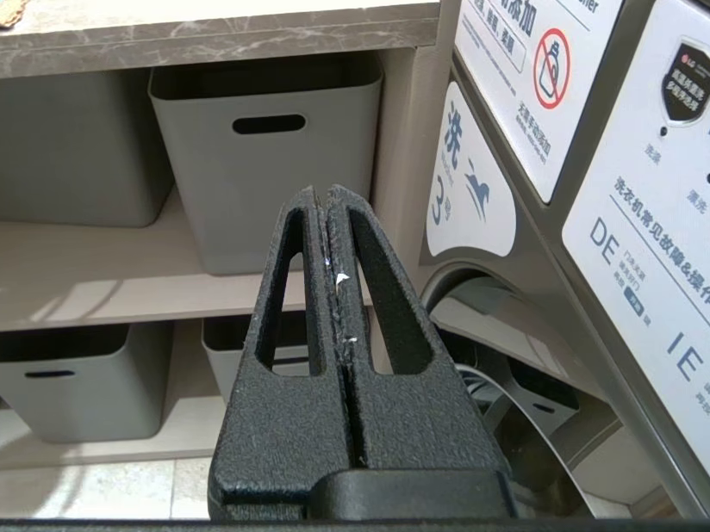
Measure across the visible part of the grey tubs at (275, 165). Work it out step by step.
Actual span: about 23.5 cm
Endpoints: (173, 173), (375, 158)
Apparent span = sqrt((375 - 173)^2 + (173 - 158)^2) = 203 px
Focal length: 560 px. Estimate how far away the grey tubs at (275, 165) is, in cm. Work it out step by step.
Depth = focal length * actual span / apparent span = 560 * 23.5 / 203 = 64.8 cm
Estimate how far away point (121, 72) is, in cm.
68.6
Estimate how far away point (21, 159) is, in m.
0.78
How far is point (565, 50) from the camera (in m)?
0.22
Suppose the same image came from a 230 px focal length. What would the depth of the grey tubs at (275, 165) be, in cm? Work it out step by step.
Depth = focal length * actual span / apparent span = 230 * 23.5 / 203 = 26.6 cm
